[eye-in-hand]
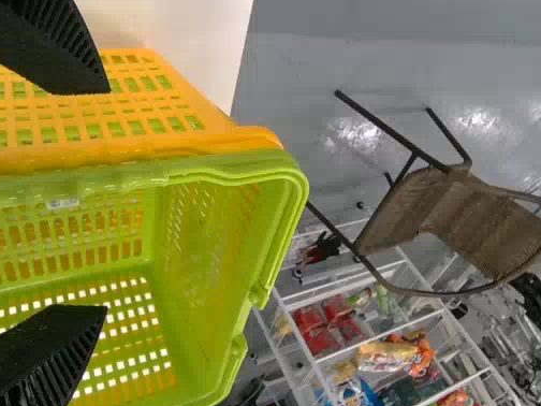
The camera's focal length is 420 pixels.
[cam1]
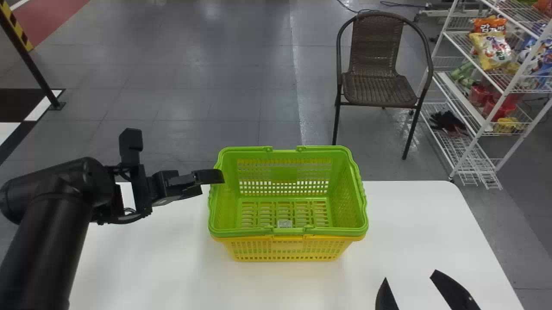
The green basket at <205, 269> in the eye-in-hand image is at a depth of 39.6 cm.
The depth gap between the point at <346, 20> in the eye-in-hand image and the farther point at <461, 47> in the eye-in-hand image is 34.0 cm.
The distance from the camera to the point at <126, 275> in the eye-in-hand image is 51.9 cm.
